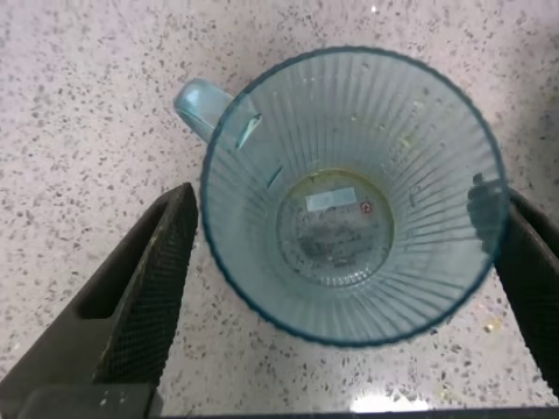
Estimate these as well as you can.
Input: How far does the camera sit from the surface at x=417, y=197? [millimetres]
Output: about 150mm
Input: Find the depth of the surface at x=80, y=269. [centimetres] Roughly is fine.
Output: about 22cm
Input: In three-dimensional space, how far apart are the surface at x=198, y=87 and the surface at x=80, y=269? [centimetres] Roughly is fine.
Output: about 14cm
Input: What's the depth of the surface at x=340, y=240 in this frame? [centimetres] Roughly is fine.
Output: about 20cm
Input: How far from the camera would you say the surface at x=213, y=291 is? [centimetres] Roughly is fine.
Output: about 21cm
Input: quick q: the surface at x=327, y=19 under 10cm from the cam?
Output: no
